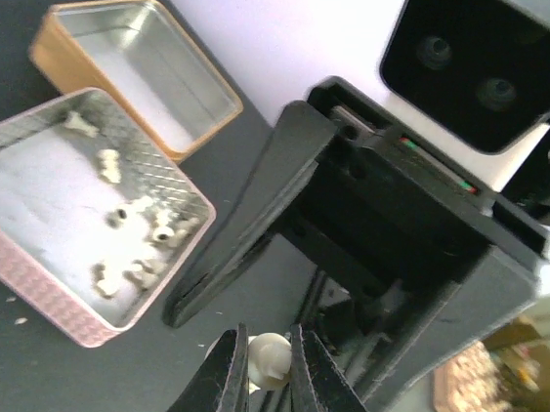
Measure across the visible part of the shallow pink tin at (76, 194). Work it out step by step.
Physical size: about 18.4 cm
Opposite edges: (4, 283), (136, 122)
Apparent size = sqrt((136 - 4)^2 + (283 - 122)^2) = 208 px
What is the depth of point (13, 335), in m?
0.268
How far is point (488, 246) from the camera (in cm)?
11.7
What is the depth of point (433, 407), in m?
0.652
